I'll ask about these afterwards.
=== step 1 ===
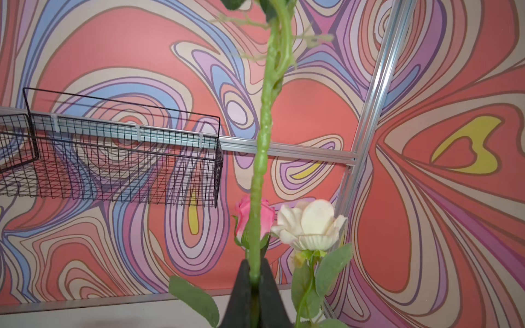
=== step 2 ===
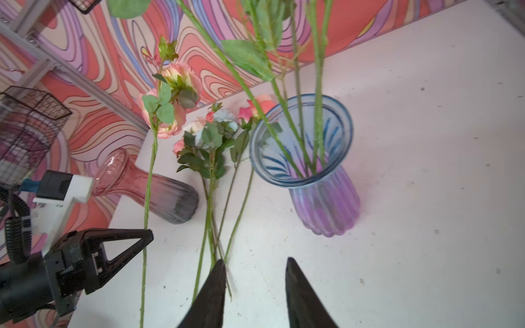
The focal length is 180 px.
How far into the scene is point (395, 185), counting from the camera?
12.1 in
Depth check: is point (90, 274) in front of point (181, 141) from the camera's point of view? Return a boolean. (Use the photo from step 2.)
true
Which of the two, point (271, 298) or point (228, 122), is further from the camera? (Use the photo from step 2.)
point (228, 122)
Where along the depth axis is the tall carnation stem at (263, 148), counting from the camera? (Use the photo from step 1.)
3.1 in
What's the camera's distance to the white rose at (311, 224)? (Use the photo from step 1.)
7.9 in
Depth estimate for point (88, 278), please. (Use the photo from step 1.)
20.0 in
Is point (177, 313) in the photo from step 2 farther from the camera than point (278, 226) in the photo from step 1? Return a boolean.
true
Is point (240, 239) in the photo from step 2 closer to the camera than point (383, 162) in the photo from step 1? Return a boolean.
true
